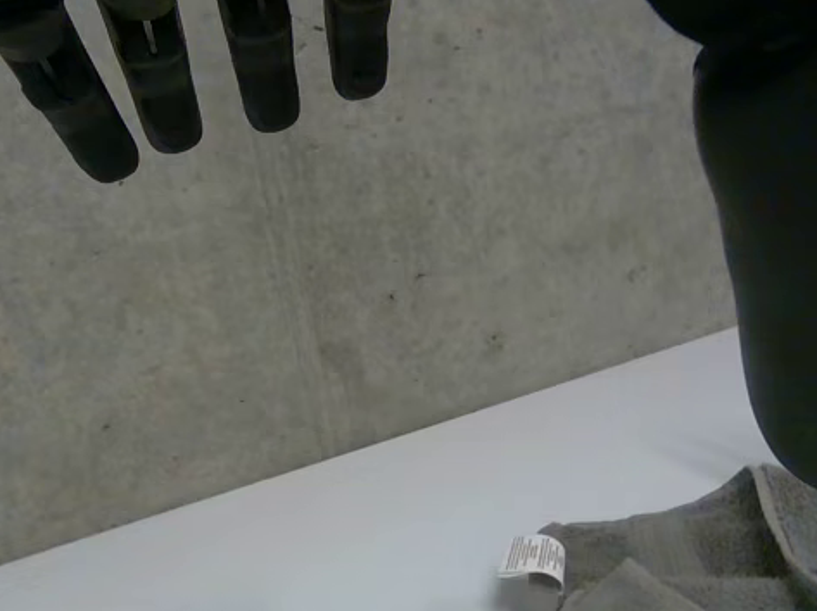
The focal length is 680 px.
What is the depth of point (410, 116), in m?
0.696
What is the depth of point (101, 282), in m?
0.623
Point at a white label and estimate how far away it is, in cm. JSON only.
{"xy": [532, 553], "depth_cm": 43.8}
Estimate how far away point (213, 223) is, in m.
0.648
